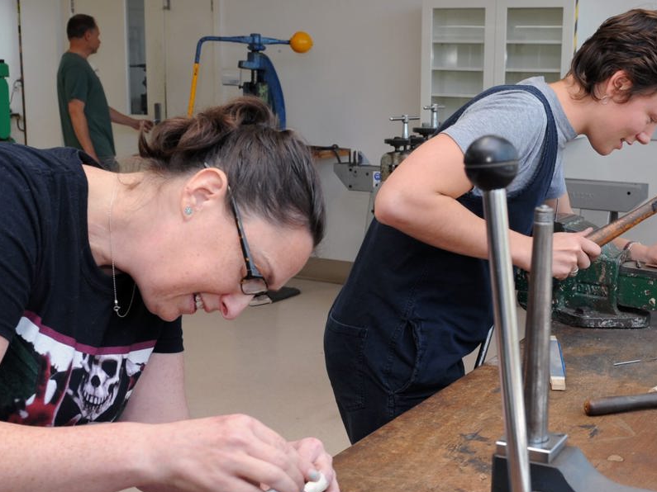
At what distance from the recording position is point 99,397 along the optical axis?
3.80 ft

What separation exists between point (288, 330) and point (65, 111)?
1.95 meters

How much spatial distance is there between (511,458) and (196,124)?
55 cm

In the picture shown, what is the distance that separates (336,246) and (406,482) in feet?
17.4

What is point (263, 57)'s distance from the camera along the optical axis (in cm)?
578

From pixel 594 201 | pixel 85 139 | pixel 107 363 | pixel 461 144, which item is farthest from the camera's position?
pixel 85 139

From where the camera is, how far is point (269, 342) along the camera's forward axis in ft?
16.0

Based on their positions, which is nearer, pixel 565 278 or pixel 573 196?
pixel 565 278

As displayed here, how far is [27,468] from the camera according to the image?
2.82 ft

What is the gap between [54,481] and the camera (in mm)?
868

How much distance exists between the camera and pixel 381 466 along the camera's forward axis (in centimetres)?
121

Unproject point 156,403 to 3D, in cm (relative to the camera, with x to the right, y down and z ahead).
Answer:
(-22, 20, 125)

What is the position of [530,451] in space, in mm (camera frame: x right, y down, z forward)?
(160, 164, 750)

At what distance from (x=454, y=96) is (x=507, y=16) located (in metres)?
0.57

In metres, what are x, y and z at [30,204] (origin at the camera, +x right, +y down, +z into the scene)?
(-0.28, -0.04, 0.97)

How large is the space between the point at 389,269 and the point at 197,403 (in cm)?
244

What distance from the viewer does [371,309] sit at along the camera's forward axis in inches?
66.0

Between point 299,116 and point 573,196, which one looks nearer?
point 573,196

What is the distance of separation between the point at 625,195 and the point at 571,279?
306cm

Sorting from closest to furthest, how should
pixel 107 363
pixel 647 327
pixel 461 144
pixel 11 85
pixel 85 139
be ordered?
pixel 107 363 → pixel 461 144 → pixel 647 327 → pixel 85 139 → pixel 11 85

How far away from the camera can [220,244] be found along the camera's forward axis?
3.38ft

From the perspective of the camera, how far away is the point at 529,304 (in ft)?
2.28

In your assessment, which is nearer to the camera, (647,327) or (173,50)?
(647,327)
